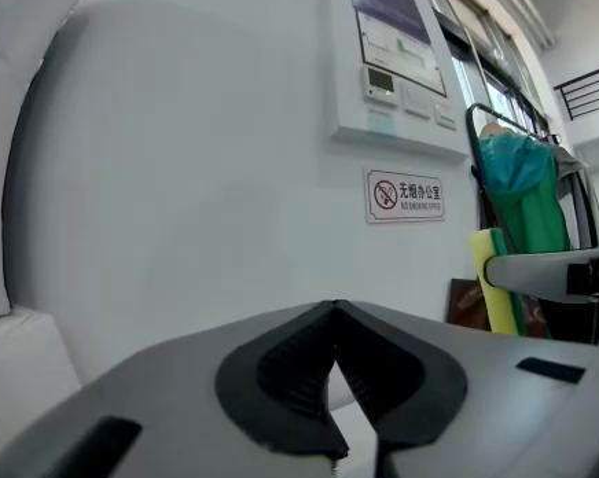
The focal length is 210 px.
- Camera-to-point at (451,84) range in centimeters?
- 42.3 cm.
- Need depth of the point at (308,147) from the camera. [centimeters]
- 36.1 cm.
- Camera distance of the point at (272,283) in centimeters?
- 34.9 cm.
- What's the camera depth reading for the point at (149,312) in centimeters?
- 29.1 cm.
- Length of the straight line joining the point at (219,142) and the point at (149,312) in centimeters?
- 29.0 cm.
